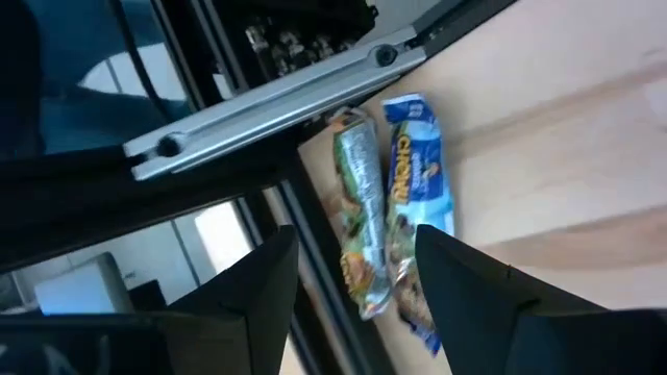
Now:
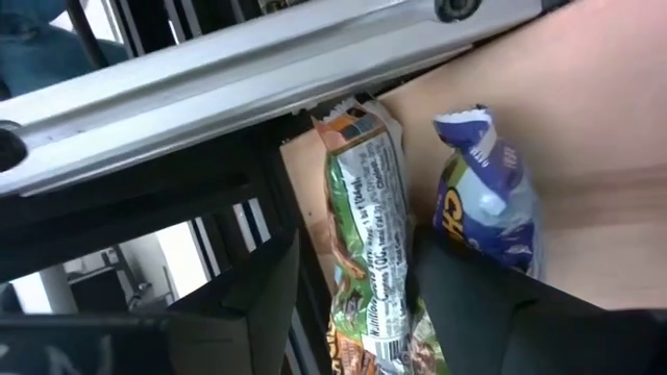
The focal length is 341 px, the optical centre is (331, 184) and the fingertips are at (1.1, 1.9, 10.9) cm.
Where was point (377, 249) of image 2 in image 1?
[366, 186]
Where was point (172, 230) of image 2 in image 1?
[217, 211]
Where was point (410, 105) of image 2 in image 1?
[375, 109]
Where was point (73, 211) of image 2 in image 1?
[192, 183]
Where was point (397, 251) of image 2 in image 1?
[376, 188]
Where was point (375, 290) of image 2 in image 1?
[367, 213]
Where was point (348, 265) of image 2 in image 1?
[350, 207]
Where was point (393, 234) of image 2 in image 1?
[373, 178]
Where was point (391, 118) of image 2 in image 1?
[367, 116]
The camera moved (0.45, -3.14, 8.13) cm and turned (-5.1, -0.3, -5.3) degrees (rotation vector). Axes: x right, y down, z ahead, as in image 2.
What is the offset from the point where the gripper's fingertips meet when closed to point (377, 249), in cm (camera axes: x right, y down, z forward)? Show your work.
Match in image 1: (366, 186)
Lens distortion: small
Corrected for the turn = (366, 186) rotated by (5.1, 0.3, 5.3) degrees = (369, 159)
Disparity in y = 159 - 249 = -90 px
Pixels from centre = 159 - 184 = -25 px
Depth = (focal length * move down - pixels from centre * move ahead) / disparity = (341 * (-3.14) - (-25) * 8.13) / (-90) = (-1070.74 - (-203.25)) / (-90) = -867.49 / (-90) = 9.6 cm
Right of the camera = (x - centre x) * depth / focal length = (377 - 331) * 9.6 / 341 = 1.3 cm
Down from the camera = (y - centre y) * depth / focal length = (249 - 184) * 9.6 / 341 = 1.8 cm
Offset = (right, down, depth) - fingertips = (1.3, 1.8, 9.6) - (1.1, 1.9, 10.9) = (0.2, -0.1, -1.3) cm
Between the fingers? yes
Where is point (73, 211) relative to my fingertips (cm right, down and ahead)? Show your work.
Match in image 1: (192, 183)
Lens distortion: small
Corrected for the turn = (192, 183) rotated by (5.1, 0.3, 5.3) degrees = (195, 140)
Disparity in x = 195 - 73 = 122 px
Pixels from centre = 195 - 331 = -136 px
Depth = (focal length * move right - pixels from centre * move ahead) / disparity = (341 * 0.45 - (-136) * 8.13) / 122 = (153.45 - (-1105.68)) / 122 = 1259.13 / 122 = 10.3 cm
Right of the camera = (x - centre x) * depth / focal length = (73 - 331) * 10.3 / 341 = -7.8 cm
Down from the camera = (y - centre y) * depth / focal length = (211 - 184) * 10.3 / 341 = 0.8 cm
Offset = (right, down, depth) - fingertips = (-7.8, 0.8, 10.3) - (1.1, 1.9, 10.9) = (-8.9, -1.1, -0.6) cm
Between the fingers? no
